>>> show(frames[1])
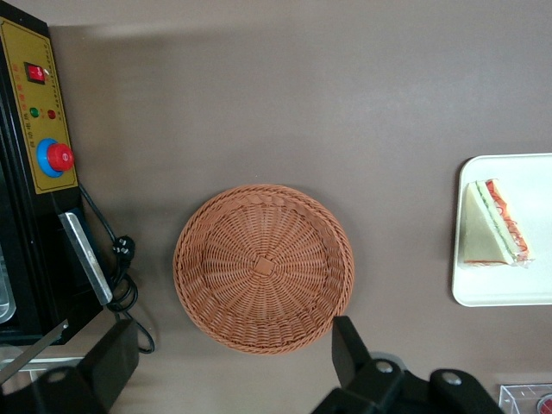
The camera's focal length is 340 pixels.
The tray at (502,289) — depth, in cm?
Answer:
Approx. 58.8 cm
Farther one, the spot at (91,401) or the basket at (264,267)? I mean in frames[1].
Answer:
The basket at (264,267)
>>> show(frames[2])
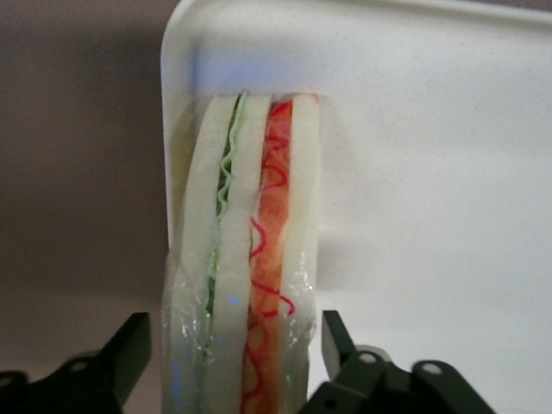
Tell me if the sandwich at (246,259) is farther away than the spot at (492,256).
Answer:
Nope
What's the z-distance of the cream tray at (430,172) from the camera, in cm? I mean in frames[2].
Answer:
Approx. 16.1 cm
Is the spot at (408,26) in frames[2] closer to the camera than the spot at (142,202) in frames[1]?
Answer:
Yep
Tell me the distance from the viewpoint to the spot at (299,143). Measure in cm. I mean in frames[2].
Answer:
Approx. 13.7 cm
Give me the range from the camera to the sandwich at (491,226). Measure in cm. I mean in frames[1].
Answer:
Approx. 50.4 cm
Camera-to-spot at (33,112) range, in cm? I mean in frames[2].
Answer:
Approx. 15.1 cm
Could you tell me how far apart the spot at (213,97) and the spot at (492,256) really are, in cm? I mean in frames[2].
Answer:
Approx. 16.8 cm
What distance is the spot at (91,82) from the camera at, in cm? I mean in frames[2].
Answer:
Approx. 14.5 cm
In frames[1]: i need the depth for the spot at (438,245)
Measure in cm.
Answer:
Approx. 57.8 cm
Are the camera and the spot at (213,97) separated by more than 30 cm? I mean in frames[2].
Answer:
Nope
